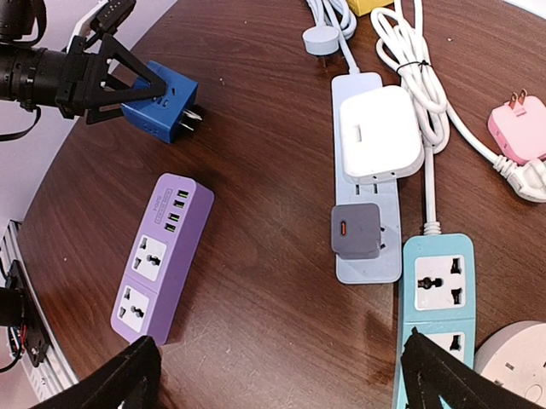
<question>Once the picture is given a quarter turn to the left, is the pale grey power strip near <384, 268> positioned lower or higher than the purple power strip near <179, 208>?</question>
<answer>higher</answer>
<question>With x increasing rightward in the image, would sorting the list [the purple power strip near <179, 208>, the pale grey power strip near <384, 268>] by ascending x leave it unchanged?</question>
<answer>yes</answer>
